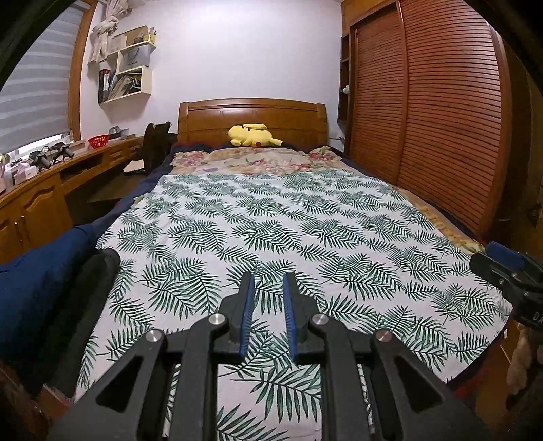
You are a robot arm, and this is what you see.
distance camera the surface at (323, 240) It's 60 cm away.
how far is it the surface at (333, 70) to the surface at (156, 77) I get 185 cm.
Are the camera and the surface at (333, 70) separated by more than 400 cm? No
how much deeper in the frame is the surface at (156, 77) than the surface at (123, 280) The surface at (156, 77) is 110 cm farther back.
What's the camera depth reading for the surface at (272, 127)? Close to 184 cm.
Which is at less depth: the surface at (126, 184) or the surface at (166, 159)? The nearer one is the surface at (126, 184).
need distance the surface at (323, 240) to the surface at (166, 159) About 140 cm.
